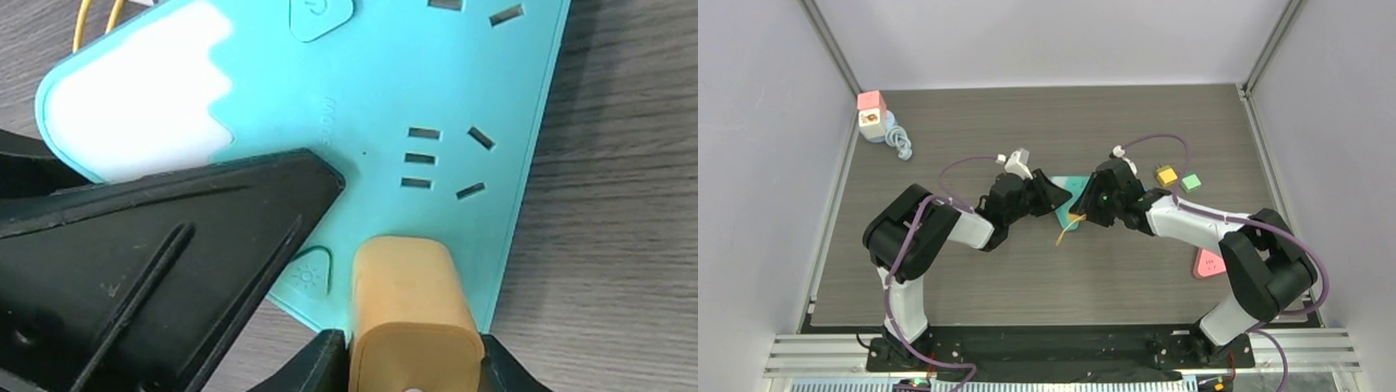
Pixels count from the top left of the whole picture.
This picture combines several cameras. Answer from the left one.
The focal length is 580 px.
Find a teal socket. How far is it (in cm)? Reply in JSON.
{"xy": [390, 57], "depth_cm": 12.8}
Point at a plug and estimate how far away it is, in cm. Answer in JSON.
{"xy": [408, 352], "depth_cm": 11.7}
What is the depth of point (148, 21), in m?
0.120
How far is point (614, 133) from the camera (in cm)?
15.5
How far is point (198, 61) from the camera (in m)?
0.124
